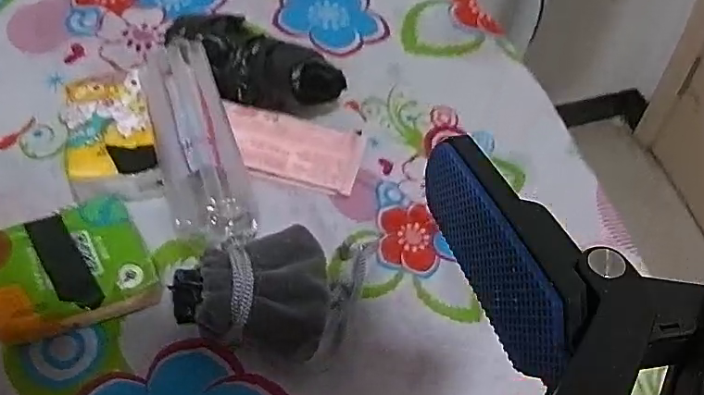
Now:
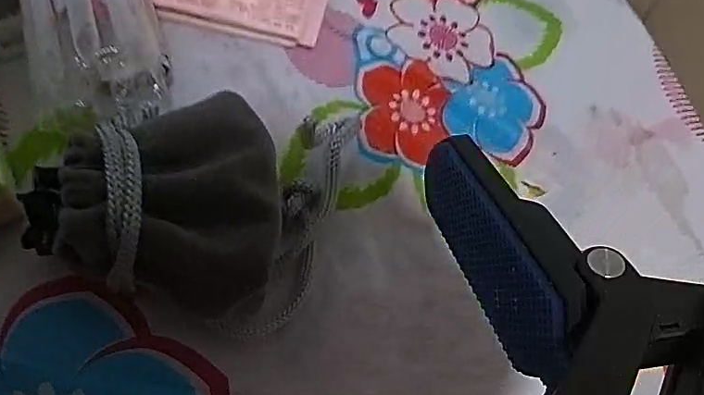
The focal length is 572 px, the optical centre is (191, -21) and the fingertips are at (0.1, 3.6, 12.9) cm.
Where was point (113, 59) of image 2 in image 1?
[231, 205]
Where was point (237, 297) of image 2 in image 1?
[303, 344]
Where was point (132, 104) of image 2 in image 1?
[239, 232]
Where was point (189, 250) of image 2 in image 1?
[279, 315]
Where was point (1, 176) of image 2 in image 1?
[154, 274]
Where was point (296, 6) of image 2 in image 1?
[338, 168]
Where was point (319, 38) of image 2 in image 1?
[353, 189]
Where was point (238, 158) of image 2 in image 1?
[306, 263]
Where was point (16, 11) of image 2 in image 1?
[153, 168]
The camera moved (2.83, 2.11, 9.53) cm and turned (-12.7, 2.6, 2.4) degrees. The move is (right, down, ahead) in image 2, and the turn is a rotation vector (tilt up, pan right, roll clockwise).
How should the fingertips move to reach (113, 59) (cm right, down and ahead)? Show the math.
In image 1: (231, 205)
Lens distortion: small
Corrected for the turn = (231, 205) rotated by (12.7, -2.6, -2.4) degrees = (210, 67)
Shift in x = 210 - 113 = 97 px
Pixels from centre = 210 - 191 = 19 px
Depth = (focal length × move right - pixels from centre × move ahead) / shift = (572 × 2.83 - 19 × 9.53) / 97 = (1618.76 - 181.07) / 97 = 1437.69 / 97 = 14.8 cm
Right of the camera = (x - centre x) × depth / focal length = (113 - 191) × 14.8 / 572 = -2.0 cm
Down from the camera = (y - centre y) × depth / focal length = (59 - (-21)) × 14.8 / 572 = 2.1 cm
Offset = (right, down, depth) - fingertips = (-2.0, 2.1, 14.8) - (0.1, 3.6, 12.9) = (-2.1, -1.5, 1.9) cm
Between the fingers? no
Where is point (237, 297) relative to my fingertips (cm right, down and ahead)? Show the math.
In image 1: (303, 344)
Lens distortion: too large to triangulate
Depth by eye ≈ 11.0 cm
Right of the camera ≈ 1.0 cm
Down from the camera ≈ 6.9 cm
Offset = (right, down, depth) - fingertips = (1.0, 6.9, 11.0) - (0.1, 3.6, 12.9) = (0.9, 3.3, -1.9) cm
Between the fingers? no
